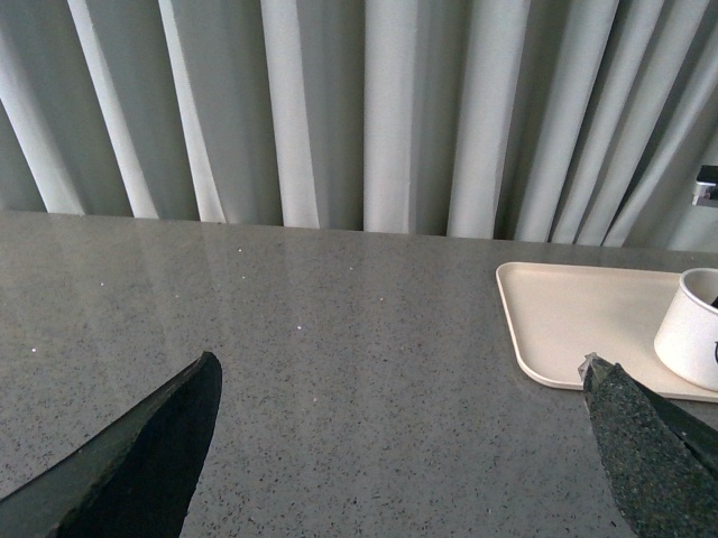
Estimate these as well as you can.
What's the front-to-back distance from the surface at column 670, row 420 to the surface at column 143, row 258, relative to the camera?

by 0.560 metres

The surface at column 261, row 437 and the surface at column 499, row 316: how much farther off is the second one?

Looks like 0.146 metres.

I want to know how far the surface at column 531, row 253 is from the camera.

Roughly 0.653 metres.

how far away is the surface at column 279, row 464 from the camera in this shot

Roughly 0.351 metres from the viewpoint.

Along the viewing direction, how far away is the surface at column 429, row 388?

Around 0.420 metres.

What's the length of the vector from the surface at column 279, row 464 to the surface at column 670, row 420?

Straight line: 0.322 metres.

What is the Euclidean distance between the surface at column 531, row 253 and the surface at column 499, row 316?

0.181 metres

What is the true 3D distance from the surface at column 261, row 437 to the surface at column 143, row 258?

It comes to 0.383 metres.

